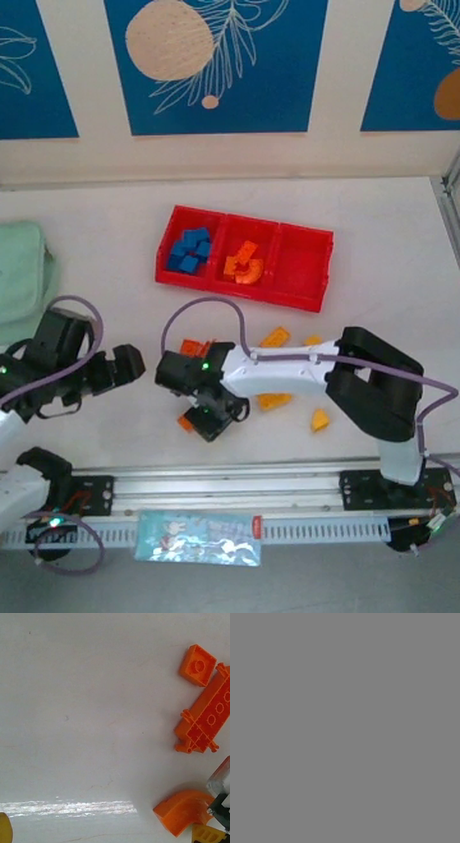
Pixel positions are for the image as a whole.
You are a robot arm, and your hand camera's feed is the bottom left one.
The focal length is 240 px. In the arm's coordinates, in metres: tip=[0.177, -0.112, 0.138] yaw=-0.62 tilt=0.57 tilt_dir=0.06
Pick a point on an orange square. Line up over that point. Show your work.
Orange square: at (196, 664)
Spot straight below the gripper: (64, 764)
Offset right in the picture ≈ 0.137 m
Offset up in the picture ≈ 0.093 m
Picture right, in the arm's axes = (cos(yaw), sin(yaw)) = (cos(-0.62), sin(-0.62)) = (0.814, -0.581)
Picture up, in the arm's axes = (-sin(yaw), cos(yaw)) = (0.581, 0.814)
Move = offset right × picture right + offset up × picture up = 0.137 × (0.814, -0.581) + 0.093 × (0.581, 0.814) = (0.166, -0.004) m
New position = tip + move = (0.177, -0.112) + (0.166, -0.004) = (0.343, -0.116) m
Length of the move = √(0.166² + (-0.004)²) = 0.166 m
Lined up already (within 0.02 m)? 0.166 ≥ 0.02, so no
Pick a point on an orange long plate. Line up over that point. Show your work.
Orange long plate: at (214, 708)
Spot straight below the gripper: (64, 764)
Offset right in the picture ≈ 0.148 m
Offset up in the picture ≈ 0.047 m
Picture right, in the arm's axes = (cos(yaw), sin(yaw)) = (cos(-0.62), sin(-0.62)) = (0.814, -0.581)
Picture up, in the arm's axes = (-sin(yaw), cos(yaw)) = (0.581, 0.814)
Move = offset right × picture right + offset up × picture up = 0.148 × (0.814, -0.581) + 0.047 × (0.581, 0.814) = (0.148, -0.048) m
New position = tip + move = (0.177, -0.112) + (0.148, -0.048) = (0.325, -0.160) m
Length of the move = √(0.148² + (-0.048)²) = 0.156 m
Lined up already (within 0.02 m)? 0.156 ≥ 0.02, so no
